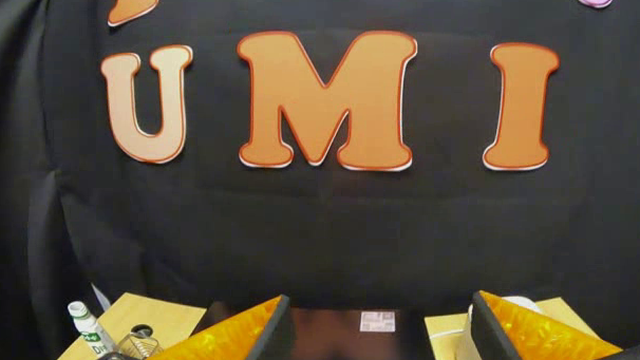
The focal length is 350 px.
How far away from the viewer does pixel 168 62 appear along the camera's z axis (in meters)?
0.679

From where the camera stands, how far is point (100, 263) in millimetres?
885

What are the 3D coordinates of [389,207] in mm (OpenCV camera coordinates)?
(140, 66, 697)

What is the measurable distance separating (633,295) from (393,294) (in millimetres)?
791

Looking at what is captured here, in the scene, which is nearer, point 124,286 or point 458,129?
point 458,129

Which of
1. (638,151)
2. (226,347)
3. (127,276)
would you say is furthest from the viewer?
(127,276)

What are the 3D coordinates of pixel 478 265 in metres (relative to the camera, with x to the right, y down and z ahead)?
(0.354, 0.231, 0.709)

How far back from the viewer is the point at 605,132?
594mm

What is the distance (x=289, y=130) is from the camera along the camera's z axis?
680 millimetres

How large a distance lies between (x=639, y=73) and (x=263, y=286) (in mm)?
1119

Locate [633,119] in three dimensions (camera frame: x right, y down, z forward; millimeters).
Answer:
(751, -158, 572)

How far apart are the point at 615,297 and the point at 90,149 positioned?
1.565 meters

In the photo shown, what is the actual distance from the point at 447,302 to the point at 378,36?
0.699 meters

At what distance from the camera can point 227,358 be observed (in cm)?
9.7

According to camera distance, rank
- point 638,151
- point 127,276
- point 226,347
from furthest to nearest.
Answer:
1. point 127,276
2. point 638,151
3. point 226,347

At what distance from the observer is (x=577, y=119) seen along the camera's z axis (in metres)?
0.599

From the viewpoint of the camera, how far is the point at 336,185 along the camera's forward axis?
2.292 feet

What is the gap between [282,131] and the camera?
684 mm

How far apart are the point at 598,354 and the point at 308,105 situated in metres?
0.643

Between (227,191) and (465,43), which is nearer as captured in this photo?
(465,43)

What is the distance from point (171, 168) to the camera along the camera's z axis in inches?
29.42

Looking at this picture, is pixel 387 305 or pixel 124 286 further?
pixel 124 286

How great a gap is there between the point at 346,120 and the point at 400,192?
19.8cm
